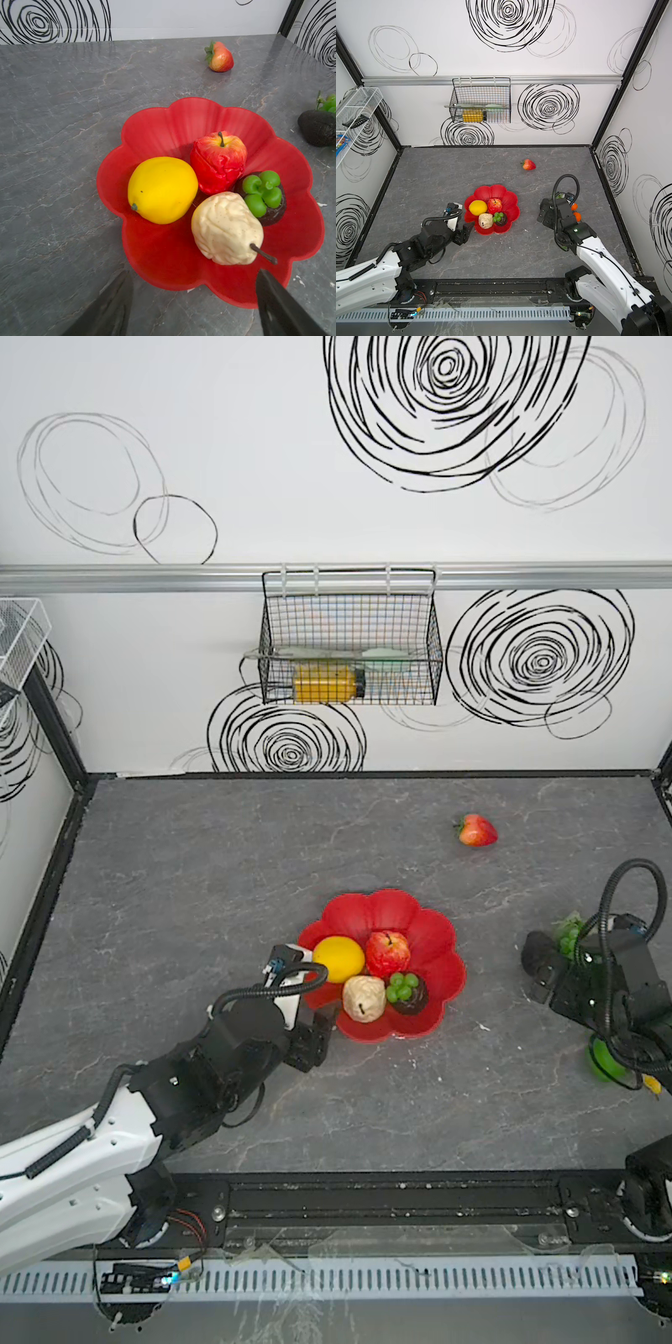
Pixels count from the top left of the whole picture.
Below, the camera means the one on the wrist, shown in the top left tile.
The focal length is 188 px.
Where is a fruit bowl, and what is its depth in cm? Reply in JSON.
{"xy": [176, 122], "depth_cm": 28.1}
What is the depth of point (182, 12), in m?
0.52
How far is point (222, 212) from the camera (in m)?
0.17
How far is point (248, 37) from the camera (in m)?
0.61
